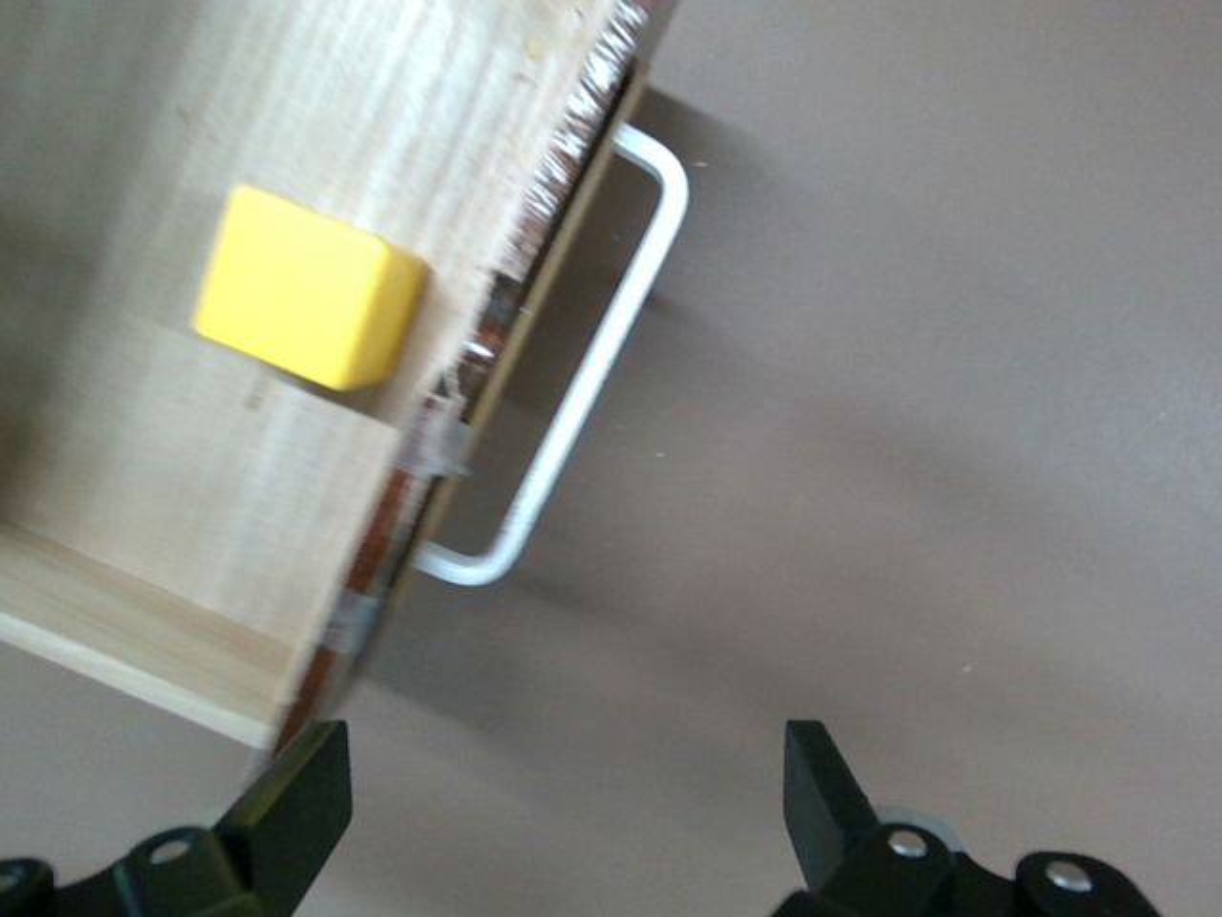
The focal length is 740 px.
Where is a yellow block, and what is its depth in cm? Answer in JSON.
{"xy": [308, 295], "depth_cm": 23.0}
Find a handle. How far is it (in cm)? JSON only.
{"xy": [638, 148], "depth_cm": 23.9}
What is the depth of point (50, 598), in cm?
27.1
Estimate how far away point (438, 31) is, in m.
0.262
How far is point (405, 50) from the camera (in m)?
0.264
